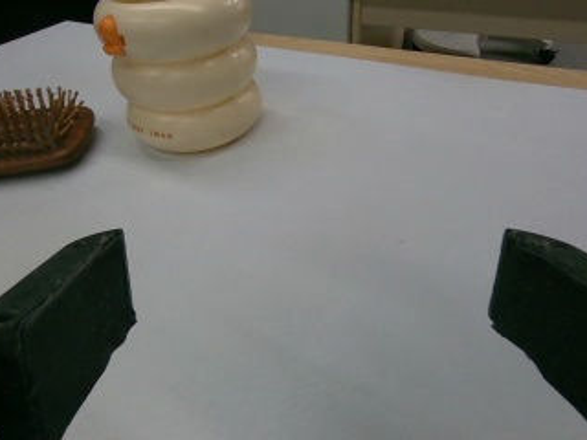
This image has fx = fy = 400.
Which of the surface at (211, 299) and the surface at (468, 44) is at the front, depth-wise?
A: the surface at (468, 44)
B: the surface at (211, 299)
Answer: B: the surface at (211, 299)
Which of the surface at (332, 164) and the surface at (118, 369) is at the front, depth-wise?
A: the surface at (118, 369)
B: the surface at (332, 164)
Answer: A: the surface at (118, 369)
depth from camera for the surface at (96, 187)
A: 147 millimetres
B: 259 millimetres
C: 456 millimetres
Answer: B: 259 millimetres
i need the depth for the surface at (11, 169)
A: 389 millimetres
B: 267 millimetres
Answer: B: 267 millimetres
